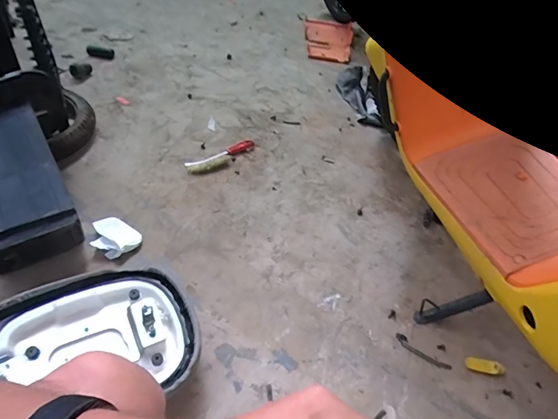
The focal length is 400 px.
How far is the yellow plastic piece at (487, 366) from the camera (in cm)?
80.3
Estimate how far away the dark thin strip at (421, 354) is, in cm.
81.2
